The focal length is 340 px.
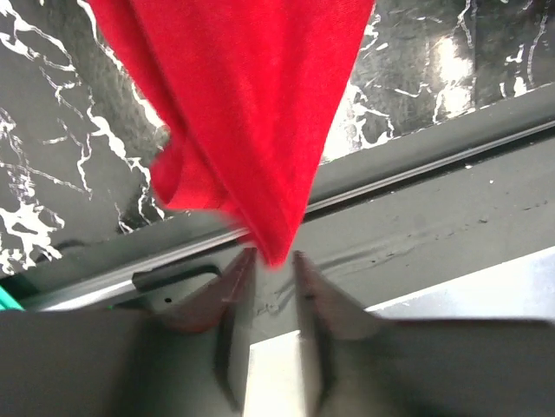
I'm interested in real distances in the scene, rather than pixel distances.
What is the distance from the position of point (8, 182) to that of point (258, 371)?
290 mm

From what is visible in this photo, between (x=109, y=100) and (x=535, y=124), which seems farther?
(x=535, y=124)

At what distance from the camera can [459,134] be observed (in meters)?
0.25

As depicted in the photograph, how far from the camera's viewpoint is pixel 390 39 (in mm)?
208

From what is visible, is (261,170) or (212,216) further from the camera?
(212,216)

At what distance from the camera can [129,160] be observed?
229 millimetres

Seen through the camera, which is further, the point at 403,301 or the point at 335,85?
the point at 403,301

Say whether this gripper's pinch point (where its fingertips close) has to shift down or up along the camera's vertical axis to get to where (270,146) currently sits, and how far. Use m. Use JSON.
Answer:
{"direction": "up", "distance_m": 0.061}

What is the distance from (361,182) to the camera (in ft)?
0.87

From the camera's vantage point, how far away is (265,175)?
0.22 metres

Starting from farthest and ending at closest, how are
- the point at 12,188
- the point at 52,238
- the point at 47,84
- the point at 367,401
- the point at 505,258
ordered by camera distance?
the point at 505,258, the point at 52,238, the point at 12,188, the point at 47,84, the point at 367,401

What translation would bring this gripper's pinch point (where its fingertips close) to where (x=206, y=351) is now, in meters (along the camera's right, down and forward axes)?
(-0.016, 0.014, -0.068)

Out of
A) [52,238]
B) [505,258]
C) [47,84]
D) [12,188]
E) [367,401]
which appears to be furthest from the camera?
[505,258]

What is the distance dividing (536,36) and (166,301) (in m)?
0.27

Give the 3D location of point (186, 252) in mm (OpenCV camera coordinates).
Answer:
(-77, 34, 282)

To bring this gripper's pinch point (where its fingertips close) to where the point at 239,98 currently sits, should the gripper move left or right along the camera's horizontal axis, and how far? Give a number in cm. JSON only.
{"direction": "left", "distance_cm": 2.1}

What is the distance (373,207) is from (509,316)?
23.7cm

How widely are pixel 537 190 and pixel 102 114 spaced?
13.39 inches

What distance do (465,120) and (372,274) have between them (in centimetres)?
14.8

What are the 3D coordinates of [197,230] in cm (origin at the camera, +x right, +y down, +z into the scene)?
(-6.6, 1.5, 27.4)

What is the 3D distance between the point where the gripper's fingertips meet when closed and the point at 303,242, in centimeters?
13.6

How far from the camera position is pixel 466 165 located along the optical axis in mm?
265

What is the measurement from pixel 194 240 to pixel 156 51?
0.485 ft

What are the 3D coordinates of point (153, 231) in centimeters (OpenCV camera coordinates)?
(-9.9, 1.6, 26.8)

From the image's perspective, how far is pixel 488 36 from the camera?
214mm

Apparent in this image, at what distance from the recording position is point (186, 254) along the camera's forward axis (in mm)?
282

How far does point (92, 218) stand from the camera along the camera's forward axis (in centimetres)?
24.9
